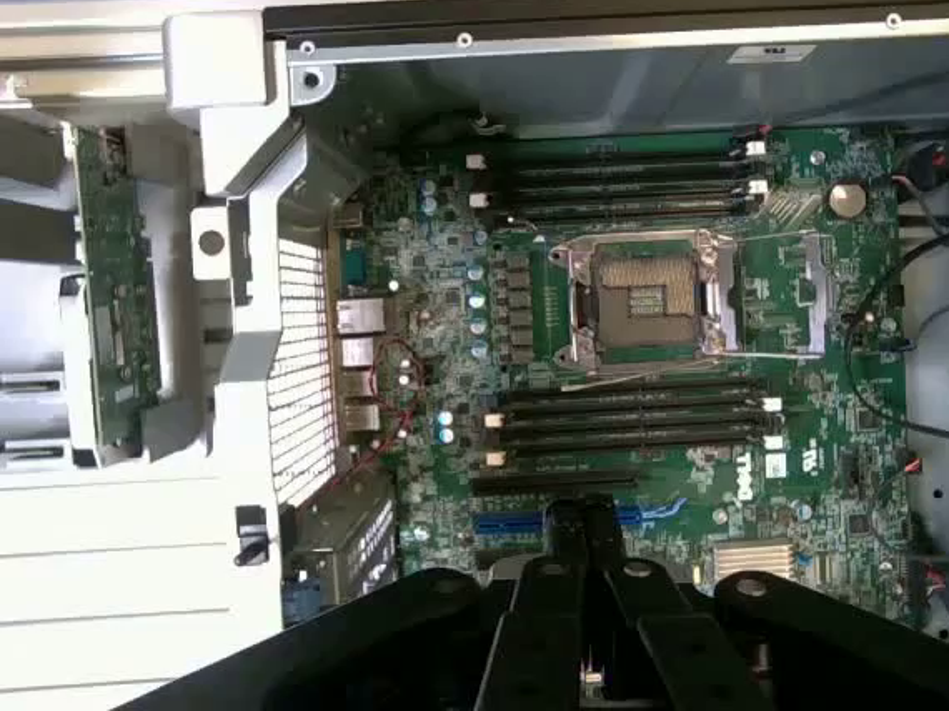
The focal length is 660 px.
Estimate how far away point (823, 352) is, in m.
0.356
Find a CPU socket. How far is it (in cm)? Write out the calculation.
Pixel: (650, 293)
Edge pixels: (569, 305), (727, 294)
Size in the image = sqrt((727 - 569)^2 + (305 - 294)^2) = 158 px
Physical size: about 8.5 cm
Distance from the camera = focal length * physical size / size in the image = 660 * 8.5 / 158 = 35.5 cm
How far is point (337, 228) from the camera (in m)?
0.340
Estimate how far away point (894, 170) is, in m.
0.356
